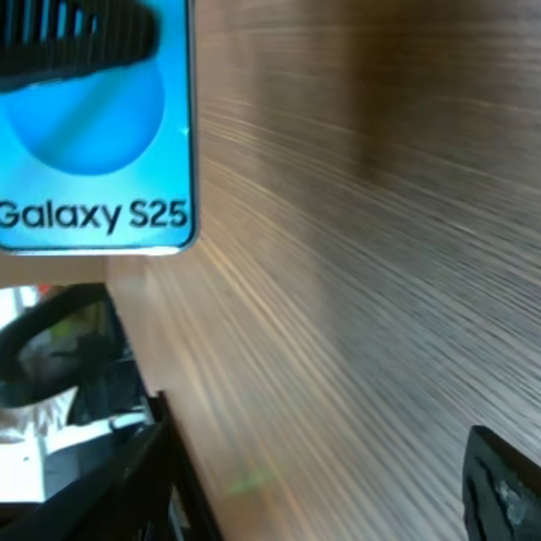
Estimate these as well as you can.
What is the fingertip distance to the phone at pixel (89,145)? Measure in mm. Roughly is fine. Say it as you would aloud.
one hundred seventeen millimetres
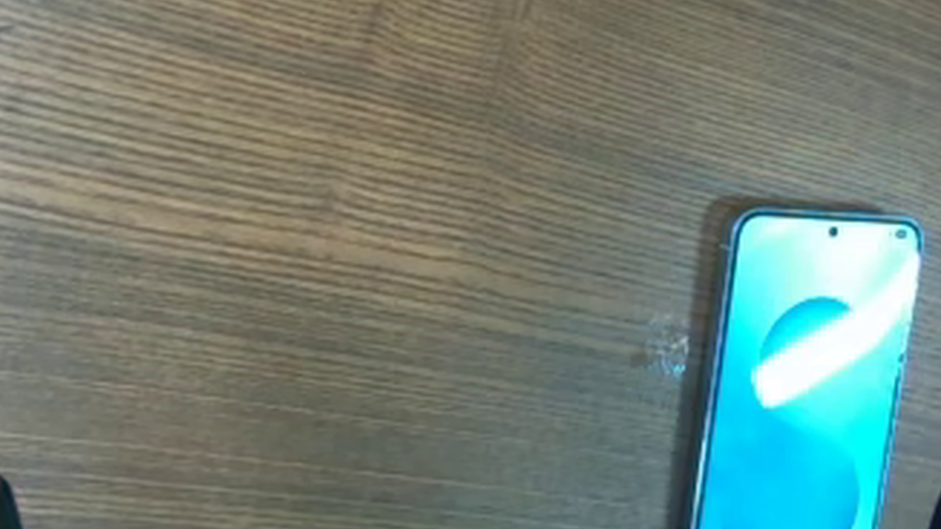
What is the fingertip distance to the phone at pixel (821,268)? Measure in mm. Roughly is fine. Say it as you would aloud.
two hundred sixteen millimetres
